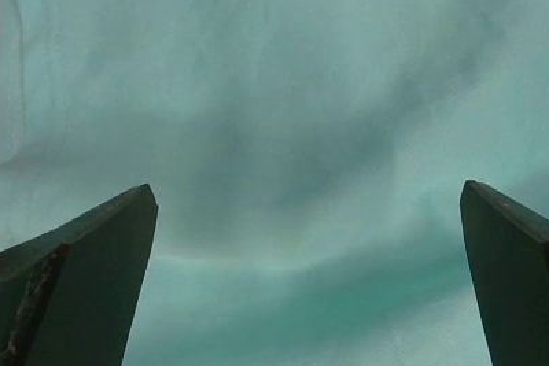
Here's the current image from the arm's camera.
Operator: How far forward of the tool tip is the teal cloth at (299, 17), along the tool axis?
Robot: Close to 0.097 metres.
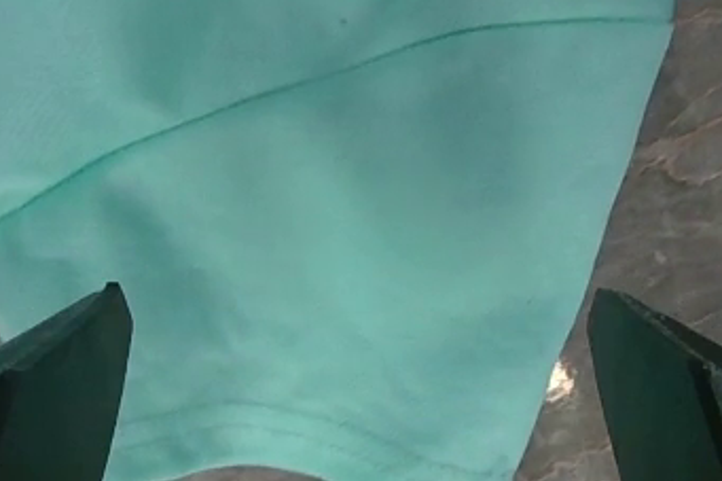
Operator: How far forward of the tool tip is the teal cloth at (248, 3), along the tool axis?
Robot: Close to 0.080 metres.
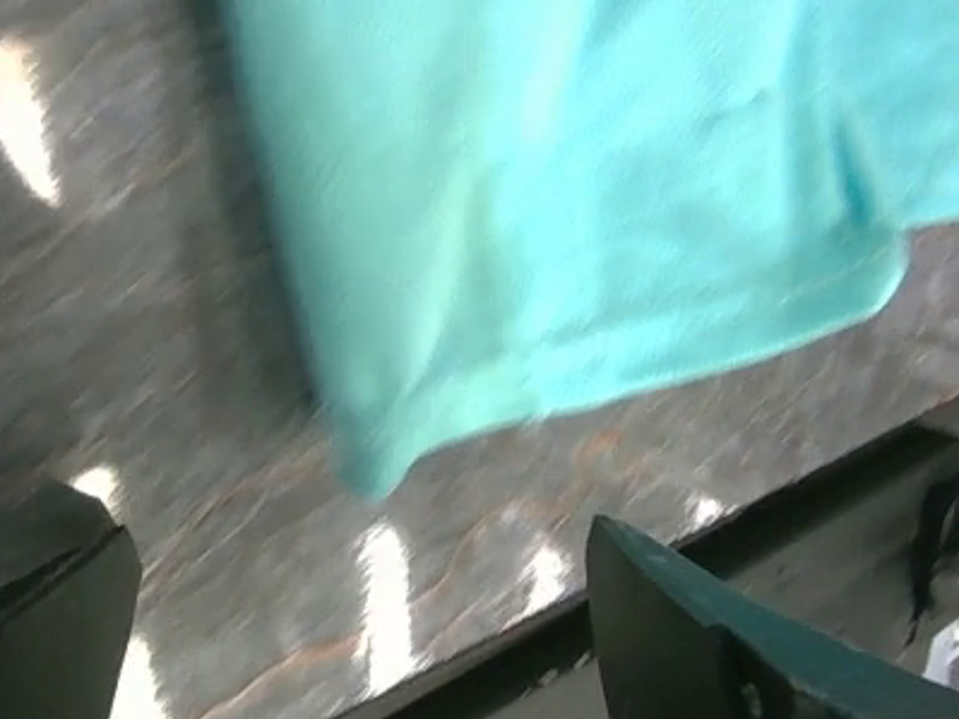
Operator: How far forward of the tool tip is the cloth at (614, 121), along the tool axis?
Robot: Close to 0.064 metres.
